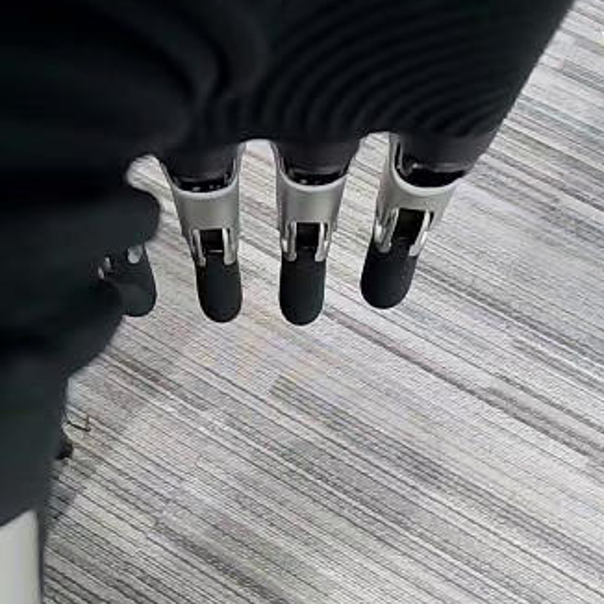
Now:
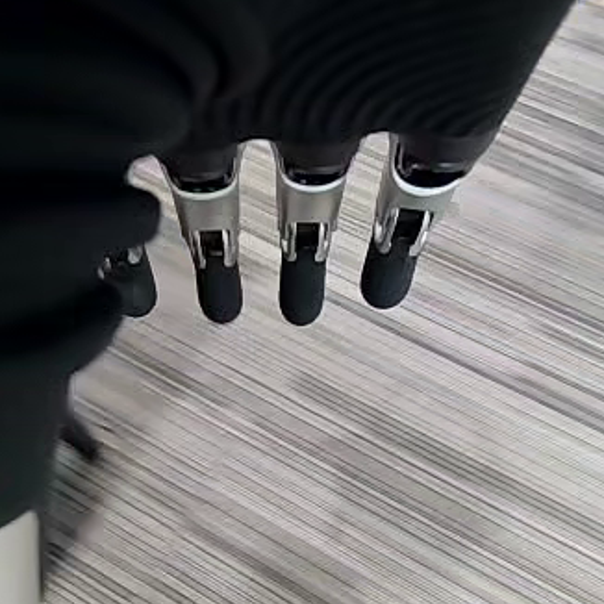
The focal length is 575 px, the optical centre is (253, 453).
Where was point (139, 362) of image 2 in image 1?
[120, 362]
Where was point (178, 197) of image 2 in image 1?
on the gripper
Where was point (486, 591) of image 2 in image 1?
[452, 598]
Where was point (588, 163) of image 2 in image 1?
[565, 186]
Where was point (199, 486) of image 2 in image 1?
[174, 485]
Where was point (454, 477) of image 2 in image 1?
[426, 485]
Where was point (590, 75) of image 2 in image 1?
[570, 100]
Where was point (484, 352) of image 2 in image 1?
[459, 365]
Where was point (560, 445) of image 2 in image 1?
[528, 458]
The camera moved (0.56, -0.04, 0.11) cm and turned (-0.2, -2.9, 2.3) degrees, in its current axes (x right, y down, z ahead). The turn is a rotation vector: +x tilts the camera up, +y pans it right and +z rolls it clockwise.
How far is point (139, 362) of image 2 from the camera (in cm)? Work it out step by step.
Same point in image 1: (120, 362)
Lens distortion: small
With the camera's turn undone = (120, 362) rotated by (0.2, 2.9, -2.3) degrees = (147, 366)
Parallax in x = 147 - 139 = 8 px, too small to triangulate
Estimated depth: about 66.7 cm
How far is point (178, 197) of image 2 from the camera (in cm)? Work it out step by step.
Same point in image 1: it moves with the camera, so can't triangulate
Estimated depth: about 15.2 cm
